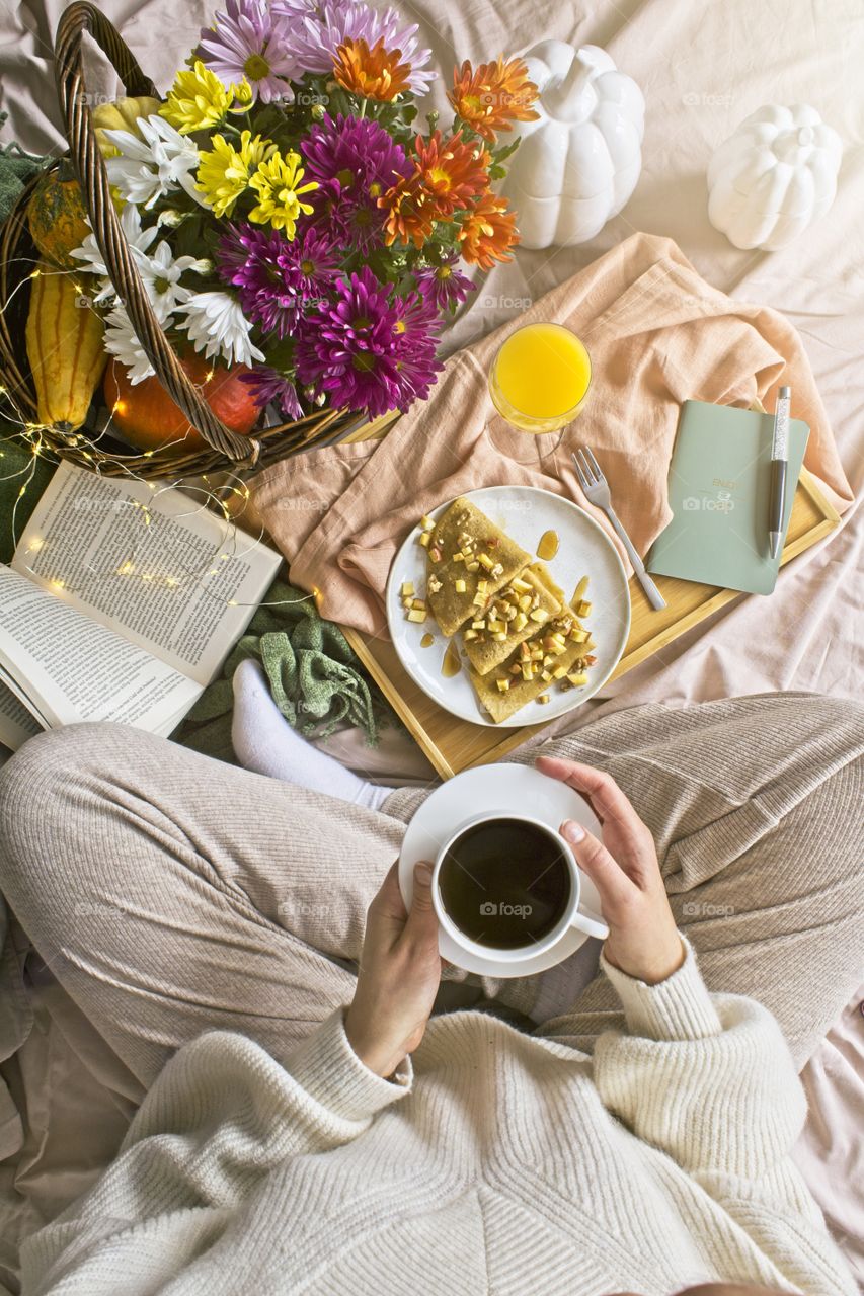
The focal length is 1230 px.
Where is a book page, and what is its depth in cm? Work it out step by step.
Pixel: (147, 567)
Opposite edges: (35, 509), (250, 616)
Size in the image = sqrt((250 - 35)^2 + (616 - 509)^2) = 240 px
Actual size: about 21.5 cm
Distance = focal length * actual size / size in the image = 1230 * 21.5 / 240 = 110.2 cm
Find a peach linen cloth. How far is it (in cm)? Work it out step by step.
Pixel: (475, 446)
Opposite edges: (278, 540), (786, 322)
Size in the image = sqrt((786 - 278)^2 + (540 - 322)^2) = 553 px
Actual size: about 49.0 cm
Distance = focal length * actual size / size in the image = 1230 * 49.0 / 553 = 109.0 cm
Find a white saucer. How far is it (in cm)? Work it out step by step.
Pixel: (488, 801)
Opposite edges: (480, 767), (525, 975)
Size in the image = sqrt((525 - 480)^2 + (975 - 767)^2) = 213 px
Actual size: about 14.0 cm
Distance = focal length * actual size / size in the image = 1230 * 14.0 / 213 = 80.8 cm
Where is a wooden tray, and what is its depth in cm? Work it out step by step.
Pixel: (642, 646)
Opposite edges: (409, 723), (837, 521)
Size in the image = sqrt((837 - 409)^2 + (723 - 521)^2) = 473 px
Actual size: about 41.6 cm
Distance = focal length * actual size / size in the image = 1230 * 41.6 / 473 = 108.2 cm
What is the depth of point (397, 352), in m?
0.843
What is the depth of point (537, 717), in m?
1.045
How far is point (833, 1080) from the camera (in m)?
1.050
